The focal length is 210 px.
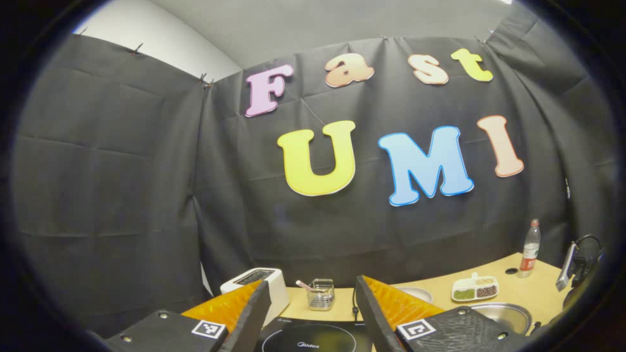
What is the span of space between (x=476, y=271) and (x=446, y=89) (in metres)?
0.93

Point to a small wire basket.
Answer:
(322, 294)

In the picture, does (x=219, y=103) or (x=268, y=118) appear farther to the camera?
(x=219, y=103)

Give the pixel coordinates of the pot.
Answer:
(503, 315)

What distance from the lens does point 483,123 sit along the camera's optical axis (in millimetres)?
670

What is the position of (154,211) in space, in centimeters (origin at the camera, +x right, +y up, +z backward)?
(-73.2, -18.2, -72.5)

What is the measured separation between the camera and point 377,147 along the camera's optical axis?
0.80 m

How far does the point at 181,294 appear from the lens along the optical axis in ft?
2.18

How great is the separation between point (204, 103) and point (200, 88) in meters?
0.17

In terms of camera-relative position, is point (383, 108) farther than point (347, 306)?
Yes

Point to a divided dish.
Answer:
(475, 287)

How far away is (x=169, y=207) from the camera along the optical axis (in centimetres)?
80.4

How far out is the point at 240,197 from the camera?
0.94 m

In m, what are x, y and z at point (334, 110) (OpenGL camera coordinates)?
(0.097, 0.342, -0.887)

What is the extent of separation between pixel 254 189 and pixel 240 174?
12.0 centimetres

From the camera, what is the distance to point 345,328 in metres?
0.37

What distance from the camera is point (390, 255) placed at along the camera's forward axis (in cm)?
72.4

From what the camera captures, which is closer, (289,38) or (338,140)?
(338,140)

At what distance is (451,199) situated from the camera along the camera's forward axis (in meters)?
0.69

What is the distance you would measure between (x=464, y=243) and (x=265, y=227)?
2.883 ft

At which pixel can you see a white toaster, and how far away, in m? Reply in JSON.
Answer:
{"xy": [275, 294], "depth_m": 0.557}

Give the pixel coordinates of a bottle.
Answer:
[529, 248]
